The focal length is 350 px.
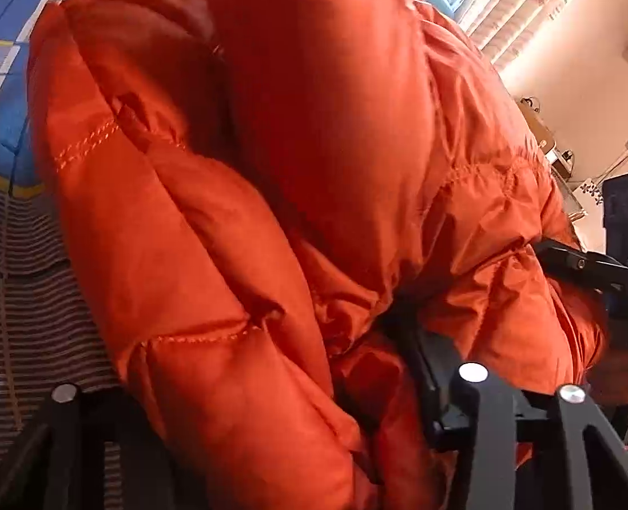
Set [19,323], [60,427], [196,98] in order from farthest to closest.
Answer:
1. [19,323]
2. [196,98]
3. [60,427]

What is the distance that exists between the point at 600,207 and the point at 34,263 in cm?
364.6

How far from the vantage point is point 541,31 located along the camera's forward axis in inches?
62.20

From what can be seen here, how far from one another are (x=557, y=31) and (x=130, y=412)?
9.201 feet

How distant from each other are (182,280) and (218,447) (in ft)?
0.11

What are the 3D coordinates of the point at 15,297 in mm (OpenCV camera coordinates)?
(-124, 22, 108)

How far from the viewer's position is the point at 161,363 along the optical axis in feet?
0.20

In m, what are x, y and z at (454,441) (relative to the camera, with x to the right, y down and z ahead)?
(0.033, 0.045, 0.071)

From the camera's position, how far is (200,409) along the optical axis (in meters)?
0.06

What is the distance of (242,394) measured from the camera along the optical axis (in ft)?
0.21

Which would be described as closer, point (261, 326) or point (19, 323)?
point (261, 326)

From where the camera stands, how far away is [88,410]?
0.224 feet

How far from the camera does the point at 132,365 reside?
63mm

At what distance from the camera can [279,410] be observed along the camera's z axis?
0.07 meters

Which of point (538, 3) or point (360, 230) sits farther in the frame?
point (538, 3)

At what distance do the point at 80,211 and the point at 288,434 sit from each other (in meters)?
0.06

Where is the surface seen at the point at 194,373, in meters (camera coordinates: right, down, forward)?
(-0.023, 0.023, 0.063)

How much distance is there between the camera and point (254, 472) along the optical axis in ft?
0.20

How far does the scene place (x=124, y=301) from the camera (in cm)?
6.3

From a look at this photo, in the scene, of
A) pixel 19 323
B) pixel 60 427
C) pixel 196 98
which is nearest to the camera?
pixel 60 427

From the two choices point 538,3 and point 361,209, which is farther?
point 538,3

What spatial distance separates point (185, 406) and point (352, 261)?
0.06m

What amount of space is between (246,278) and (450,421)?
5.7cm
